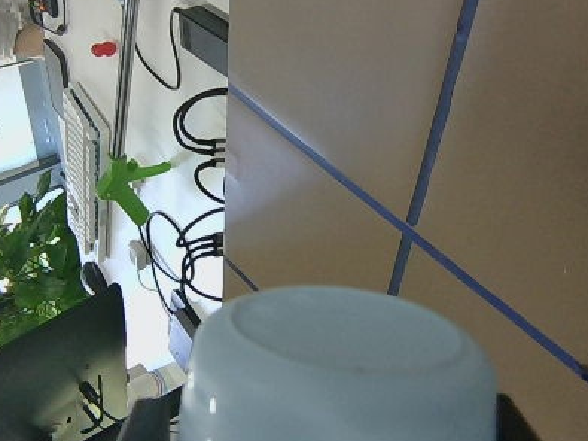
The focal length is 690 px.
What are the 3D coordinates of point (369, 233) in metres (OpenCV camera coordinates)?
(0.063, 0.010, 0.580)

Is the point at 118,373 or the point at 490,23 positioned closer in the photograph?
the point at 490,23

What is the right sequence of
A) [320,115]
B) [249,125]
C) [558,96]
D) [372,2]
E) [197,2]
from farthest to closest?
[197,2] > [249,125] > [320,115] > [372,2] > [558,96]

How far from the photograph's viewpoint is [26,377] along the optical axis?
0.979 meters

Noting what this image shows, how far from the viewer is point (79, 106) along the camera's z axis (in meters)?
1.198

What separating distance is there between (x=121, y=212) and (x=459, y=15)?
990mm

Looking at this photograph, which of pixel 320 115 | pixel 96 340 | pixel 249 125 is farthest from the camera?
pixel 96 340

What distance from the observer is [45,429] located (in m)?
1.094

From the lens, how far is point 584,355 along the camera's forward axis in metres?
0.455

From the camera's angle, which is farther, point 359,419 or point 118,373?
point 118,373

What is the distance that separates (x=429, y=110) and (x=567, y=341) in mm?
175

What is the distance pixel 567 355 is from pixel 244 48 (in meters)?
0.359

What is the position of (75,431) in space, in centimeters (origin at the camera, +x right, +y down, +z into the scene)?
(-36.2, 34.8, 115.5)

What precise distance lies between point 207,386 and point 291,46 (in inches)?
18.16

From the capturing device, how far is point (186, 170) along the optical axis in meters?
0.993

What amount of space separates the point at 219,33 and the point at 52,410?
2.185 feet

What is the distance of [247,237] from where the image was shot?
29.88 inches

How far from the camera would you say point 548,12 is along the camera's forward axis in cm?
37.2

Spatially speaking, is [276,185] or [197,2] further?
[197,2]

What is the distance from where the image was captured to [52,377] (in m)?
1.022

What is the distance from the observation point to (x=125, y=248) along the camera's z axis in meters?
1.360

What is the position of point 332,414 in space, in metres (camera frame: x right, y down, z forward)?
(0.007, 0.033, 0.122)

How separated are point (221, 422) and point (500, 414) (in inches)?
2.24
